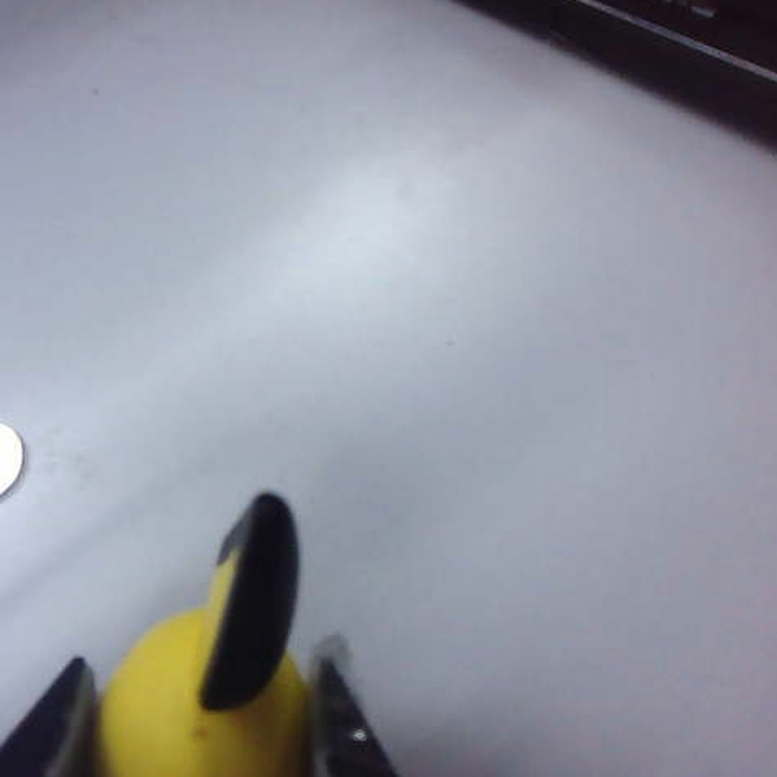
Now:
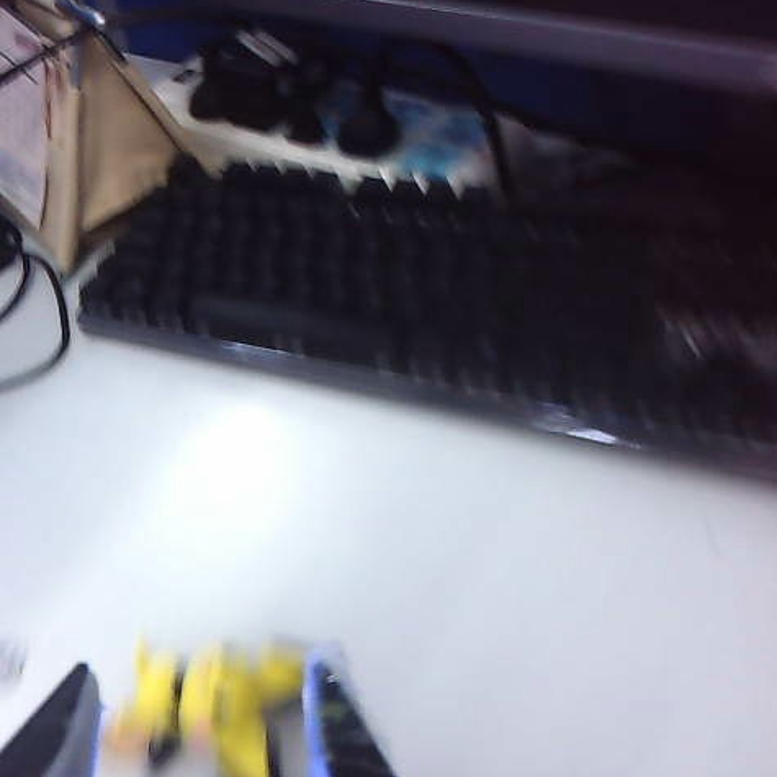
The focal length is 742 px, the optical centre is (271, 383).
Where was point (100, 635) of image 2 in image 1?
[159, 469]
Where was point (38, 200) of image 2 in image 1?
out of view
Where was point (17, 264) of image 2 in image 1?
out of view
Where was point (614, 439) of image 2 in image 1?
out of view
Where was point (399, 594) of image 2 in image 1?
out of view
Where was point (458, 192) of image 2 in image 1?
out of view
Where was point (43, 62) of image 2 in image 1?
out of view
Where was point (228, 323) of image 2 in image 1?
out of view
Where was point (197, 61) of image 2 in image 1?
out of view
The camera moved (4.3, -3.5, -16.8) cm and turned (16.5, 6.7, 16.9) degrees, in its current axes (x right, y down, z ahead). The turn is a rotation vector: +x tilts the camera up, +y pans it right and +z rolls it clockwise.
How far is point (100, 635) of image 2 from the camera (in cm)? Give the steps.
In image 1: (159, 469)
Lens distortion: small
Corrected for the turn = (159, 469) rotated by (-16.5, -6.7, -16.9) degrees = (122, 749)
Parallax in y = 749 - 635 = 114 px
Pixels from centre = 749 - 383 = 366 px
Depth = (focal length · move down - pixels from centre · move ahead) / parallax = (742 · (-3.5) - 366 · (-16.8)) / 114 = (-2597 - (-6148.8)) / 114 = 3551.8 / 114 = 31.2 cm
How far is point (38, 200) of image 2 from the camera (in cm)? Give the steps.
In image 1: out of view, so can't triangulate
Estimated depth ≈ 45.7 cm
